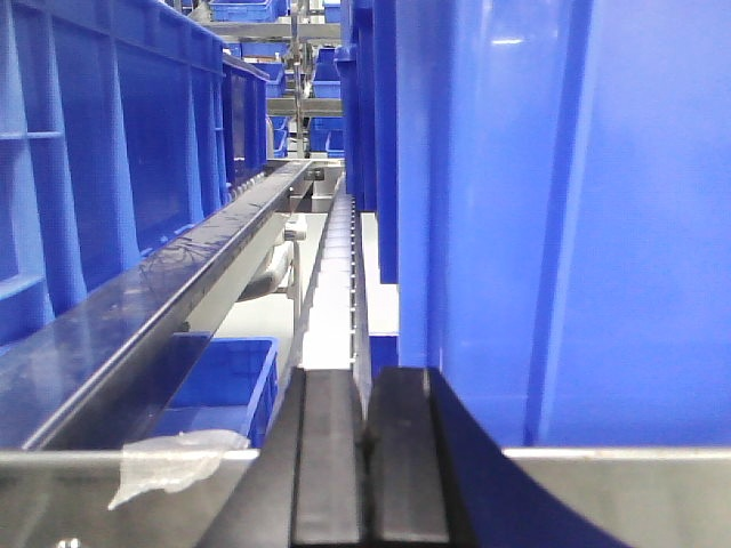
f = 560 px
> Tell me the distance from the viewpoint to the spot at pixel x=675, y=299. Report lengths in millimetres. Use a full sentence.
The estimated depth of the spot at pixel x=675, y=299 from the camera is 177 mm.
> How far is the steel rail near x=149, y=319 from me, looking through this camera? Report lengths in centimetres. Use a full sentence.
The distance between the lens and the steel rail near x=149, y=319 is 23.7 cm.
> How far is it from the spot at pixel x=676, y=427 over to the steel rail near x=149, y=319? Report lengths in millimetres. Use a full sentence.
The estimated distance from the steel rail near x=149, y=319 to the spot at pixel x=676, y=427 is 205 mm.
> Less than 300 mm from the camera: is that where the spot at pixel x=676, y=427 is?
yes
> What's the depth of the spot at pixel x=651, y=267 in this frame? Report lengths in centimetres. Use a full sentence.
In this image, the depth of the spot at pixel x=651, y=267 is roughly 17.2 cm.
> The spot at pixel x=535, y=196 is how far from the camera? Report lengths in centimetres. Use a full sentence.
The camera is separated from the spot at pixel x=535, y=196 by 16.9 cm.
